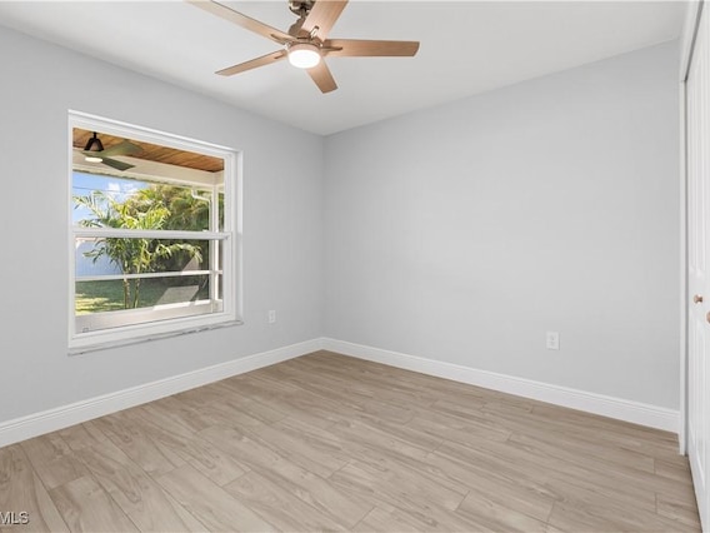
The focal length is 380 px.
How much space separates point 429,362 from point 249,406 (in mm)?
1660

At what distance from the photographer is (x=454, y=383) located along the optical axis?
10.9 feet

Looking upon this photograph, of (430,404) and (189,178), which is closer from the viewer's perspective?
(430,404)

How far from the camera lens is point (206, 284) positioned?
3.52m

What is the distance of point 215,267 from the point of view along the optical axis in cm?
356

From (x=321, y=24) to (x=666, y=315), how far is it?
2.67m

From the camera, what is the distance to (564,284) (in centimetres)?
285

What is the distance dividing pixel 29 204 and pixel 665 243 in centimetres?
399

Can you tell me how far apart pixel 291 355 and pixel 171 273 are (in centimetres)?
151

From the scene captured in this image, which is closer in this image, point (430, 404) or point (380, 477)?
point (380, 477)

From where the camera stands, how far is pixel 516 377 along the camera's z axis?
306 centimetres

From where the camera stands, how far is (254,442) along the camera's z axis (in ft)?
7.49

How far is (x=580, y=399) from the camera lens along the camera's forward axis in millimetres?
2781

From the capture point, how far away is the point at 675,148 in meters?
2.43

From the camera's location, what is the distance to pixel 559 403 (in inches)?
112

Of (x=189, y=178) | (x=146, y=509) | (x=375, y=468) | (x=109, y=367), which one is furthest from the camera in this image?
(x=189, y=178)

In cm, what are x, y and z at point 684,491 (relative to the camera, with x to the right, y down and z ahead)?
(156, 107, 186)

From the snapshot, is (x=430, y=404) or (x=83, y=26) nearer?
(x=83, y=26)

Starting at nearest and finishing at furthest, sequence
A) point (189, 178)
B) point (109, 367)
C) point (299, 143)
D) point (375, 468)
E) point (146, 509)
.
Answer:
point (146, 509) < point (375, 468) < point (109, 367) < point (189, 178) < point (299, 143)

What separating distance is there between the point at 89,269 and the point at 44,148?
0.86m

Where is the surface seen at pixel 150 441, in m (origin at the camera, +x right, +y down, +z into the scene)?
(-1.25, 1.06, 2.27)

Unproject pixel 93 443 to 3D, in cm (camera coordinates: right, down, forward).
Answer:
(-157, 106, 222)

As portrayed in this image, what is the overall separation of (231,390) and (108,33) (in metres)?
2.63
